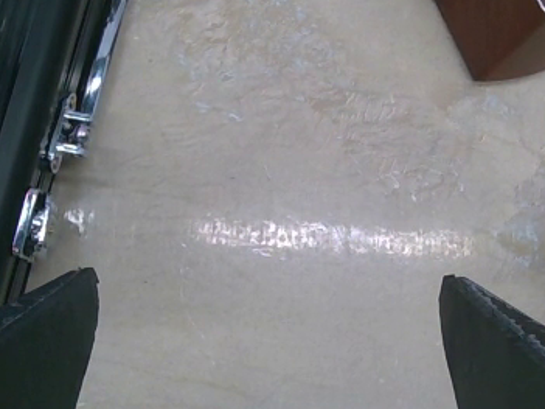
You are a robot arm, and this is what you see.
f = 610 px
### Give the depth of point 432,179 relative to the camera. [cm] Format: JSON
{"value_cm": 33.8}

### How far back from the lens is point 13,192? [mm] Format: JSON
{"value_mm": 238}

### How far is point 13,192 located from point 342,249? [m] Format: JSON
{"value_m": 0.163}

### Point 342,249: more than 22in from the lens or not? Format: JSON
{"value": false}

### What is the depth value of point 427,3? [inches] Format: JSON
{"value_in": 14.0}

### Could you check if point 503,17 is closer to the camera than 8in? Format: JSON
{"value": false}

